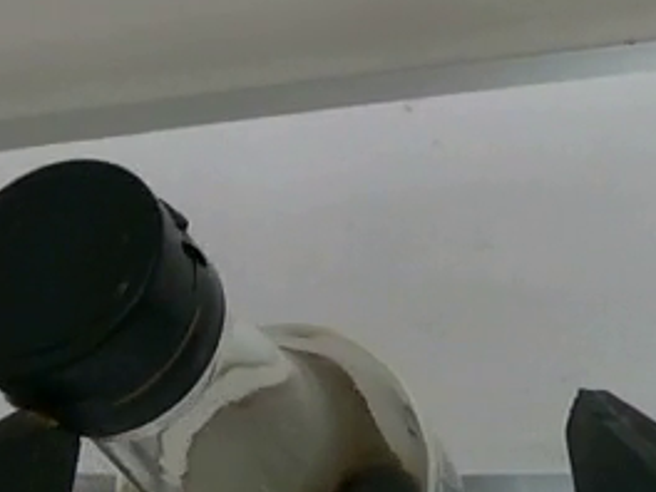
Q: Tell me the distance between the spot at (x=152, y=366) and the spot at (x=493, y=137). (in mm)
A: 328
Q: Is the camera closer to the spot at (x=326, y=252) than to the spot at (x=316, y=411)?
A: Nope
Q: Depth estimate for the spot at (x=383, y=485), please. (in mm)
A: 174
Q: Which lies at a shorter distance from the camera: the spot at (x=493, y=137) or the spot at (x=152, y=366)?
A: spot at (x=152, y=366)
Q: Compute the depth of the spot at (x=490, y=6) in camera coordinates. (in mm)
A: 439
Q: Less than 200 millimetres from the camera: is that where the spot at (x=155, y=55) is?
A: Nope
